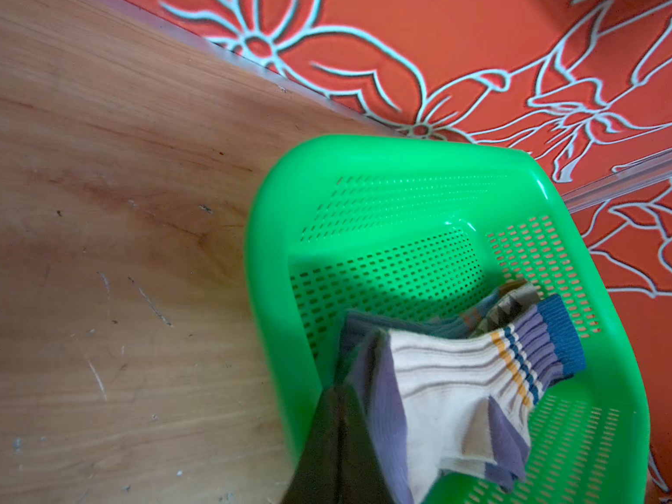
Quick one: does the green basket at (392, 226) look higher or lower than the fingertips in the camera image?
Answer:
higher
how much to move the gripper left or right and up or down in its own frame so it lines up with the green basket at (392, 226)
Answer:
5 cm to the right, 2 cm down
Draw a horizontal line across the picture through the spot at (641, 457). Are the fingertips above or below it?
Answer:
above
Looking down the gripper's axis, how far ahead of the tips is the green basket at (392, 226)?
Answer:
17 cm
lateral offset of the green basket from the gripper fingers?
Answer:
5 cm to the right
